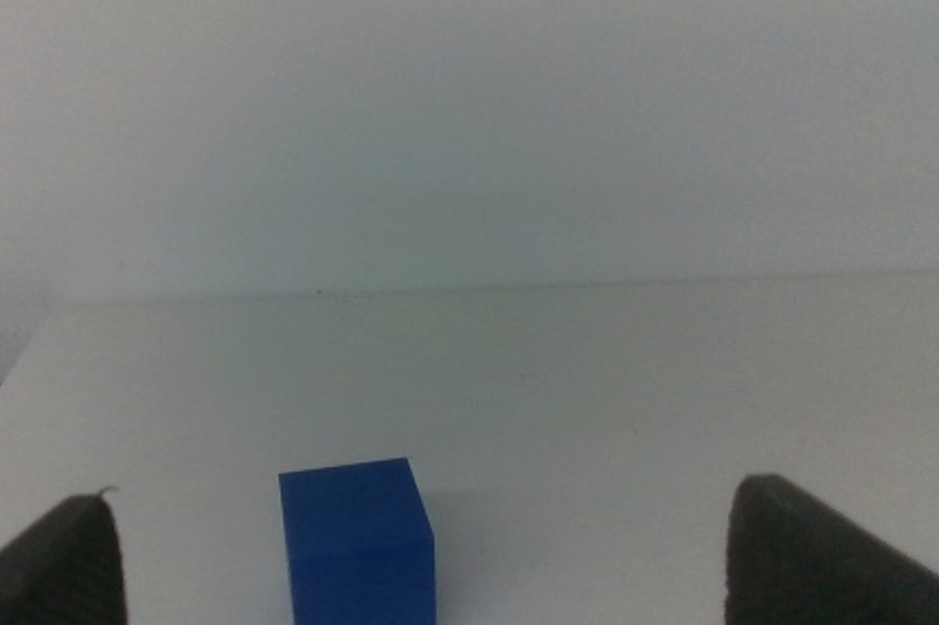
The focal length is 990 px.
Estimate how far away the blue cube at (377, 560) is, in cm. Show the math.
Actual size ~ 4.7 cm
Opposite edges: (290, 570), (432, 555)
Size in the image = sqrt((432 - 290)**2 + (570 - 555)**2) = 143 px
Depth = focal length * actual size / size in the image = 990 * 4.7 / 143 = 32.5 cm
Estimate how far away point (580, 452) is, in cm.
47.1
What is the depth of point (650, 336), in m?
0.57
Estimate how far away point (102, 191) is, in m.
0.60
